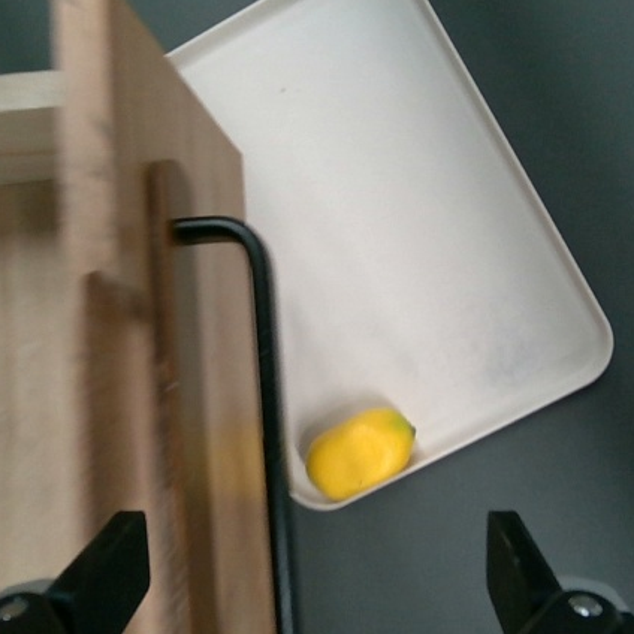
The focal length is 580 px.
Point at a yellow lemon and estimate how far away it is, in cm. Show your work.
Pixel: (362, 450)
Edges: (311, 479), (411, 426)
Apparent span = √((411 - 311)² + (479 - 426)²) = 113 px
Physical span ≈ 8.1 cm
Distance from the camera = focal length · physical span / apparent span = 580 · 8.1 / 113 = 41.6 cm
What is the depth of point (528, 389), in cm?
42.9
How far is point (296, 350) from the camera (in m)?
0.451
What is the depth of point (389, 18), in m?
0.452
